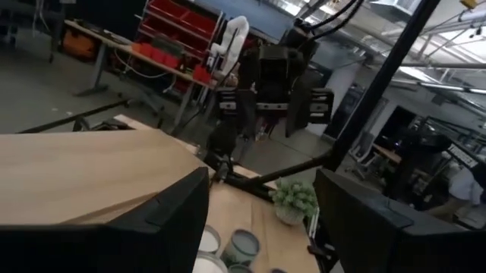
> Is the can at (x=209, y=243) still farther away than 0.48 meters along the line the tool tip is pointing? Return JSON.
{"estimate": false}
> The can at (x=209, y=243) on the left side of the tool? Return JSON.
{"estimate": true}
